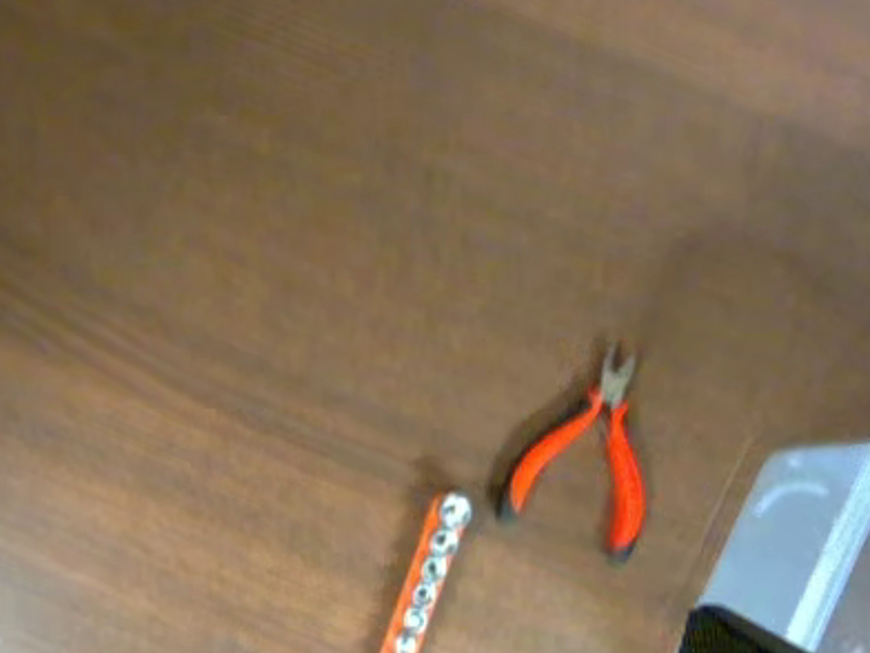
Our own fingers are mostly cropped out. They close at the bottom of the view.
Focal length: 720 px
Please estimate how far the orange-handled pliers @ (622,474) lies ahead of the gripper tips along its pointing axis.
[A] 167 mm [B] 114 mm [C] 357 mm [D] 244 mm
[D]
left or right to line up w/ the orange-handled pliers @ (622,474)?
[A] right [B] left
[A]
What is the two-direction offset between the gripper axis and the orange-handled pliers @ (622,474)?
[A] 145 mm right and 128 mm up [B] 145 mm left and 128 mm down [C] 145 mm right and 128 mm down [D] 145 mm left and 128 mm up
[C]
